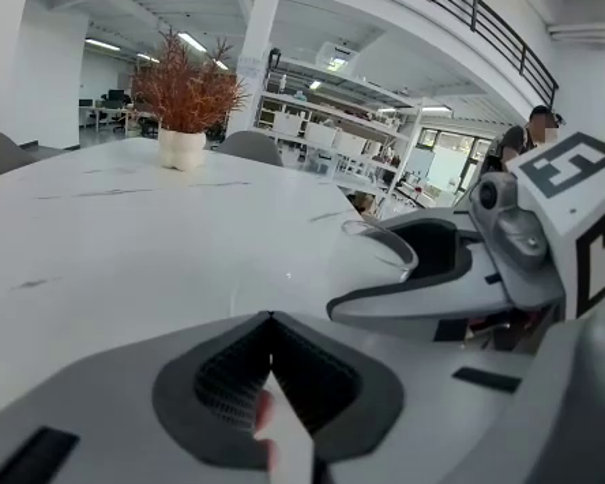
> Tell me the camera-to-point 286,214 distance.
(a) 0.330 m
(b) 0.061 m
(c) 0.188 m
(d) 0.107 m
a
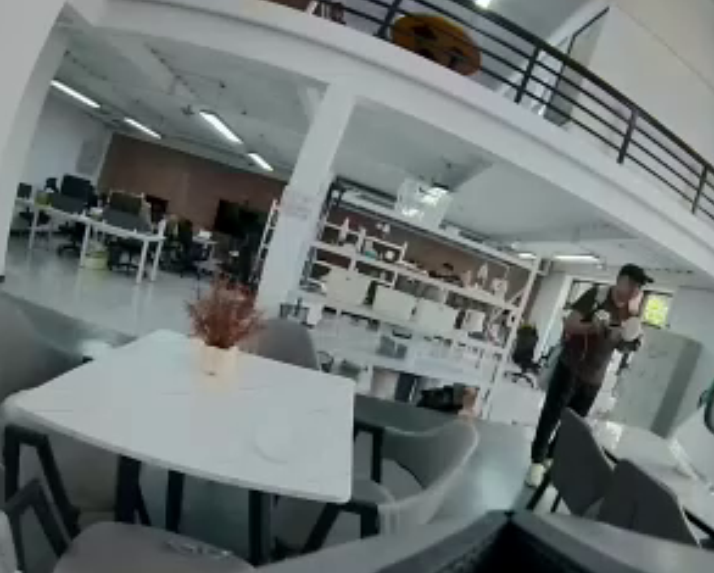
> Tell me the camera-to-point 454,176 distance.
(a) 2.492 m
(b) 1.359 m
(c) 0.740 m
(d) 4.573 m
d
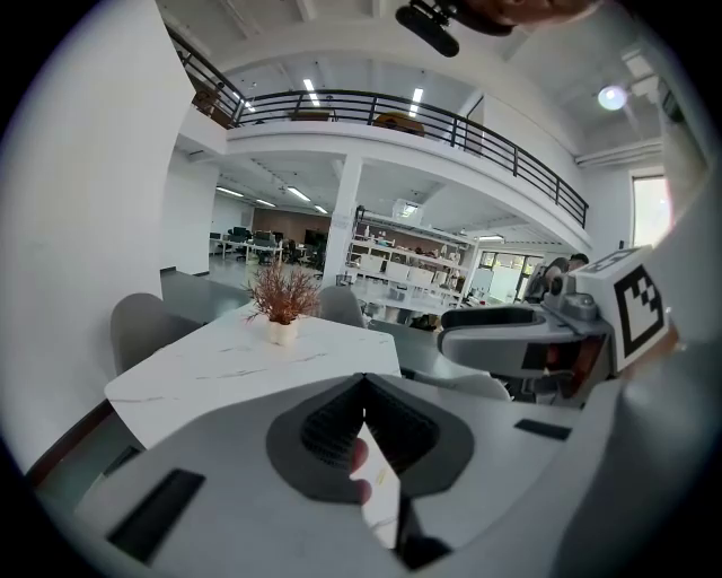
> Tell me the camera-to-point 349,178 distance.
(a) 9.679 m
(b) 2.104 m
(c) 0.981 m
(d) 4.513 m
b
